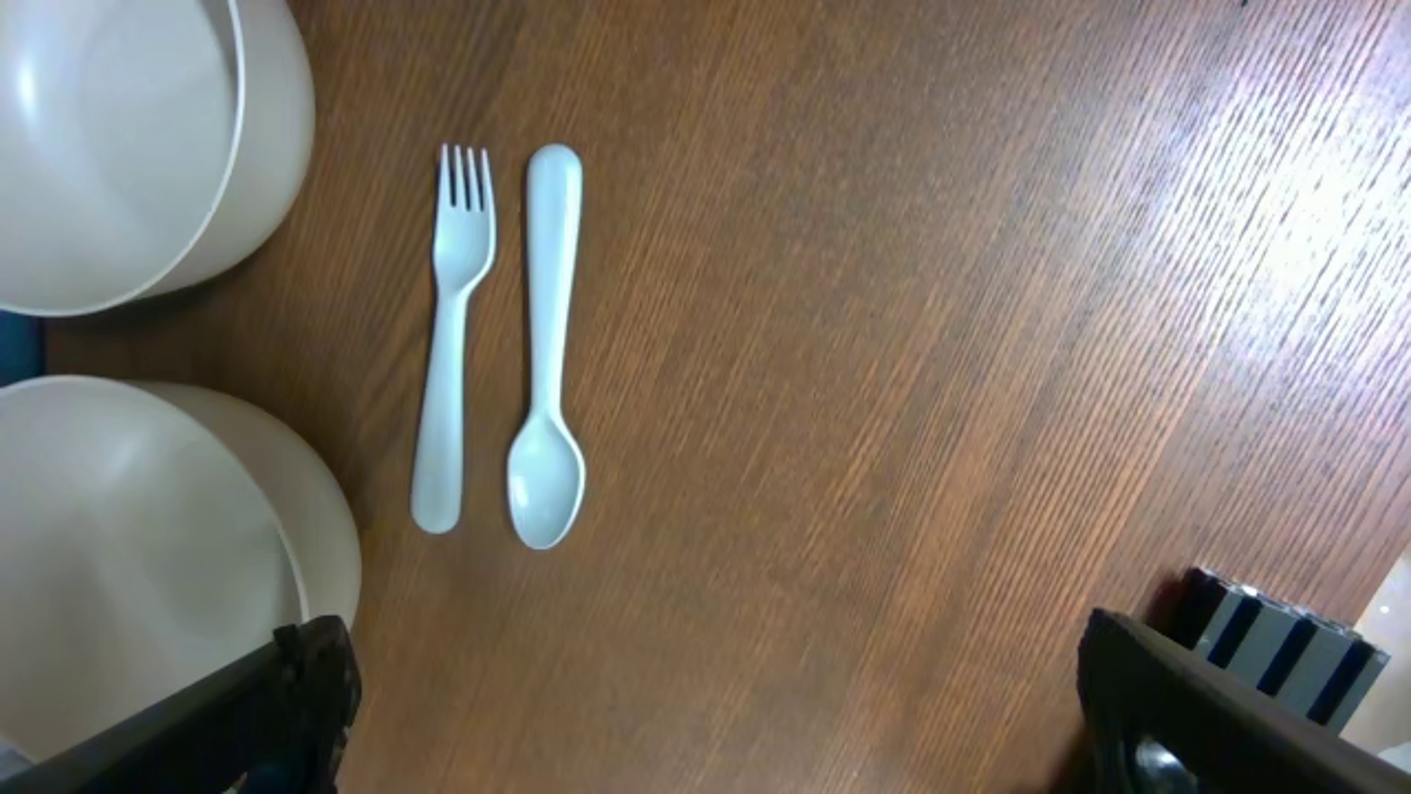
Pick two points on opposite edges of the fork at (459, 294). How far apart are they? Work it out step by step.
Real span ≈ 16.1 cm
Endpoints: (439, 533), (472, 151)
Span in pixels = √((472 - 439)² + (533 - 151)²) = 383 px
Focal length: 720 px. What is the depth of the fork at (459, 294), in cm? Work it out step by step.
Distance from the camera = focal length × real span / span in pixels = 720 × 16.1 / 383 = 30.3 cm
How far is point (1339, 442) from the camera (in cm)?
26.1
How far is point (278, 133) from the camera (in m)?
0.253
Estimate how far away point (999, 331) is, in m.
0.272
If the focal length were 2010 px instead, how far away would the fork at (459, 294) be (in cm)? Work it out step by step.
Distance from the camera = focal length × real span / span in pixels = 2010 × 16.1 / 383 = 84.5 cm
